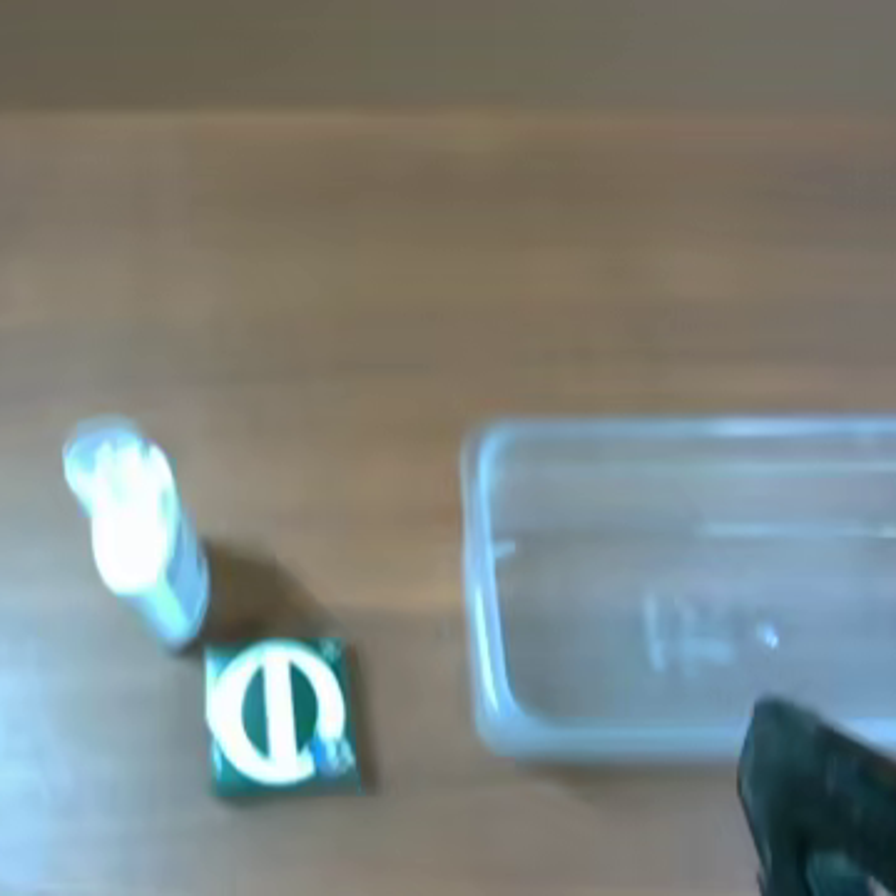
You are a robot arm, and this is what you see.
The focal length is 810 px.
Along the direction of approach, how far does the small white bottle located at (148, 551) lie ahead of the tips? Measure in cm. 19.3 centimetres.
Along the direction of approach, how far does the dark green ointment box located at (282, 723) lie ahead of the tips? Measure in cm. 19.2 centimetres.
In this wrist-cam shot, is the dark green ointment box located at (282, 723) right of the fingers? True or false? False.
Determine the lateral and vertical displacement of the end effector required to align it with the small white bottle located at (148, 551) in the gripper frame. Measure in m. The in-plane displacement from the gripper axis to the small white bottle located at (148, 551) amounts to 0.081 metres to the left and 0.101 metres down.
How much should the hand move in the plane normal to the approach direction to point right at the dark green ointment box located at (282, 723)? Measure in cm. It's 3.3 centimetres to the left and 18.8 centimetres down.
